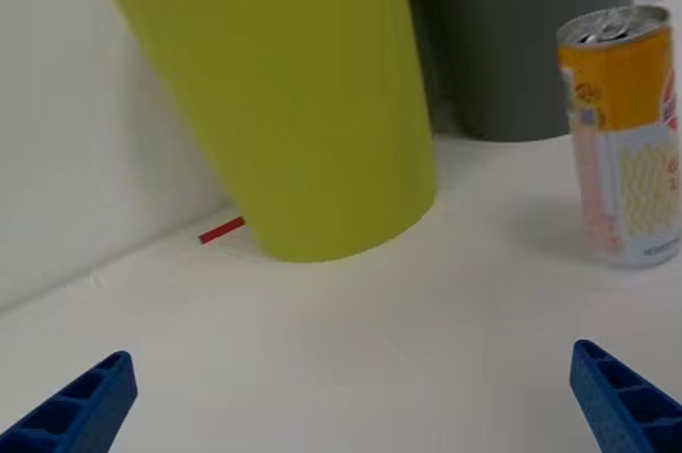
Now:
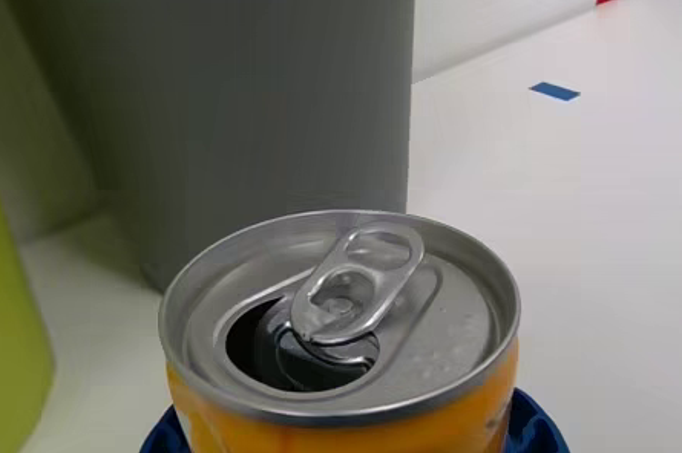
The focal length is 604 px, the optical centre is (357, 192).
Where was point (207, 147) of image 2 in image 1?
[524, 35]
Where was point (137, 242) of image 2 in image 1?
[469, 108]
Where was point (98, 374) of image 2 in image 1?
[462, 172]
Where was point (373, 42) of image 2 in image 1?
out of view
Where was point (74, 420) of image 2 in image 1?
[457, 188]
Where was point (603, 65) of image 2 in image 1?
out of view
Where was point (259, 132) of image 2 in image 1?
[552, 23]
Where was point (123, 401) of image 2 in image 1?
[481, 179]
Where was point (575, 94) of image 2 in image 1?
out of view
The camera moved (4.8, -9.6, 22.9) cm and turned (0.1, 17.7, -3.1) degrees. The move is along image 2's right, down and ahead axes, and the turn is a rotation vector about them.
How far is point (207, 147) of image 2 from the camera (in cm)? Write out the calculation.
Match in image 1: (524, 35)
Lens distortion: small
Corrected for the turn = (524, 35) rotated by (-0.1, -17.7, 3.1) degrees = (341, 46)
Parallax in x = 341 - 207 = 134 px
Pixels from centre = 341 - 357 = -16 px
Depth = (focal length * move right - pixels from centre * move ahead) / parallax = (604 * 4.8 - (-16) * 22.9) / 134 = (2899.2 - (-366.4)) / 134 = 3265.6 / 134 = 24.4 cm
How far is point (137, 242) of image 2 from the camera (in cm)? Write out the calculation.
Match in image 1: (469, 108)
Lens distortion: small
Corrected for the turn = (469, 108) rotated by (-0.1, -17.7, 3.1) degrees = (285, 111)
Parallax in x = 285 - 137 = 148 px
Pixels from centre = 285 - 357 = -72 px
Depth = (focal length * move right - pixels from centre * move ahead) / parallax = (604 * 4.8 - (-72) * 22.9) / 148 = (2899.2 - (-1648.8)) / 148 = 4548 / 148 = 30.7 cm
